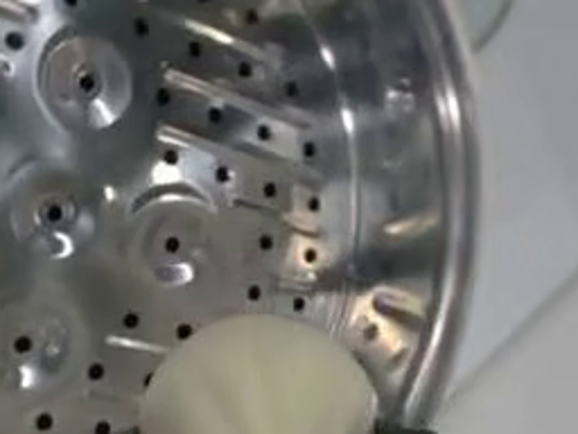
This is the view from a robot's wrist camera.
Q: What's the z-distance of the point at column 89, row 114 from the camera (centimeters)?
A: 28.7 cm
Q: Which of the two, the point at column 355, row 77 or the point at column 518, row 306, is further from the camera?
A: the point at column 518, row 306
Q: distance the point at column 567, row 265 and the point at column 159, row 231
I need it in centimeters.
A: 46.1 cm
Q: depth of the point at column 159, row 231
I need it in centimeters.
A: 30.1 cm
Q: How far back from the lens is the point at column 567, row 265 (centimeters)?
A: 65.7 cm
